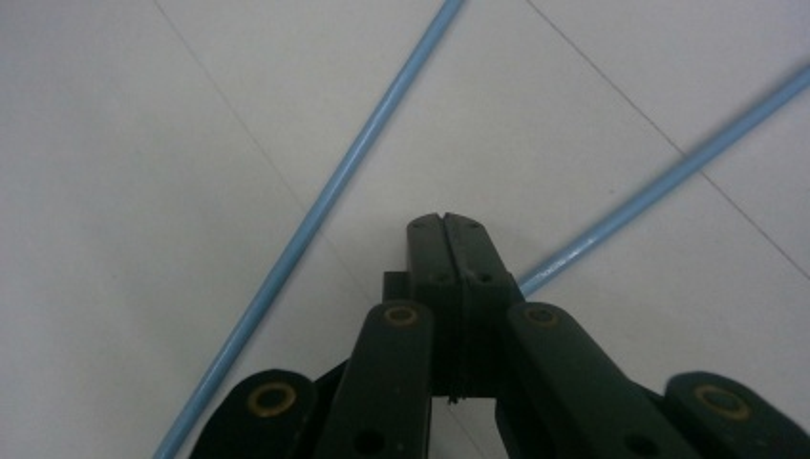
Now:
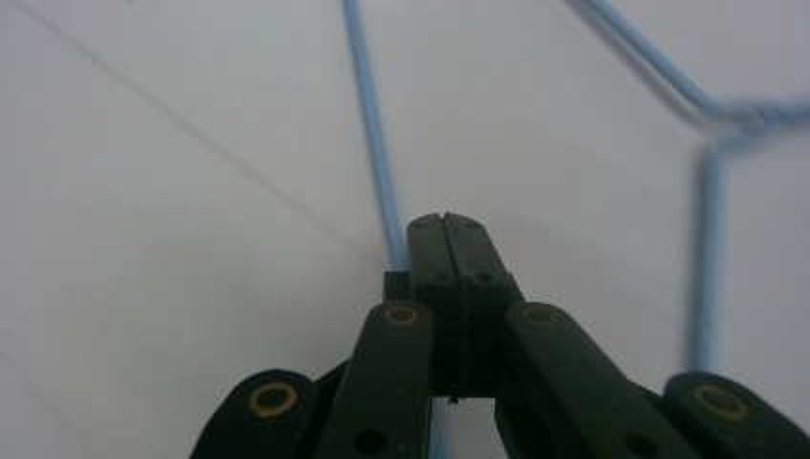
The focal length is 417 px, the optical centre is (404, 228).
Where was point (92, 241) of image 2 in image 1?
[483, 194]
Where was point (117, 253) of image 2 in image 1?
[513, 216]
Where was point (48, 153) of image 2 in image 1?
[437, 76]
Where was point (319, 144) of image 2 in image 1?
[788, 155]
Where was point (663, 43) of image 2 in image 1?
out of view
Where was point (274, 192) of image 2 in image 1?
[721, 198]
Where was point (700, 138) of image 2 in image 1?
out of view
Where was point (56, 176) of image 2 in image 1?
[444, 105]
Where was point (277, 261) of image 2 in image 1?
[718, 283]
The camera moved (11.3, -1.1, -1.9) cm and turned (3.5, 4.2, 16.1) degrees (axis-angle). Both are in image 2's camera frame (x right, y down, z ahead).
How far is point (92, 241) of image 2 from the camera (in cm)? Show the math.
Same point in image 1: (483, 194)
Lens distortion: small
Without the rotation = (483, 194) rotated by (-3.5, -4.2, -16.1) degrees = (443, 203)
Disparity in x = 443 - 92 = 351 px
Pixels from centre = 443 - 404 = 39 px
Depth = (focal length * move right - pixels from centre * move ahead) / disparity = (417 * 11.3 - 39 * (-1.9)) / 351 = (4712.1 - (-74.1)) / 351 = 4786.2 / 351 = 13.6 cm
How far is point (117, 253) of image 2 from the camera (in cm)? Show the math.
Same point in image 1: (513, 216)
Lens distortion: small
Without the rotation = (513, 216) rotated by (-3.5, -4.2, -16.1) degrees = (477, 216)
Disparity in x = 477 - 117 = 360 px
Pixels from centre = 477 - 404 = 73 px
Depth = (focal length * move right - pixels from centre * move ahead) / disparity = (417 * 11.3 - 73 * (-1.9)) / 360 = (4712.1 - (-138.7)) / 360 = 4850.8 / 360 = 13.5 cm
